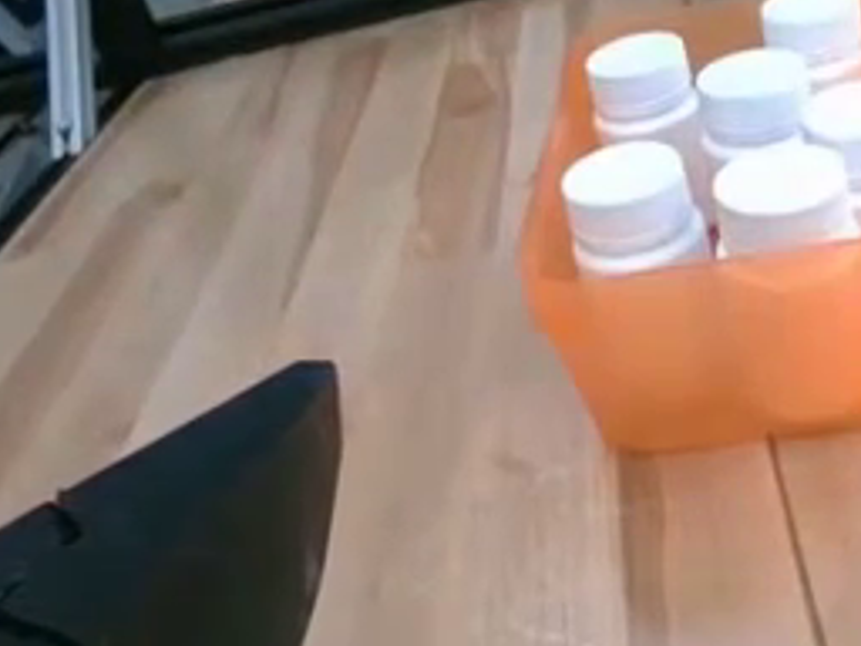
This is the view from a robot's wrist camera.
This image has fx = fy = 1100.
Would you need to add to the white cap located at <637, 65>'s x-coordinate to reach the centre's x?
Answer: No.
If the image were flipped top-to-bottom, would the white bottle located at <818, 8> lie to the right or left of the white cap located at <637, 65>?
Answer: Right.
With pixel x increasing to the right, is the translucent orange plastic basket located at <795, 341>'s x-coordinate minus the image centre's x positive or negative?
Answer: Positive.
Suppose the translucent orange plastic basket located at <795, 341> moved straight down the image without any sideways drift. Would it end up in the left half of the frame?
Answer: No.
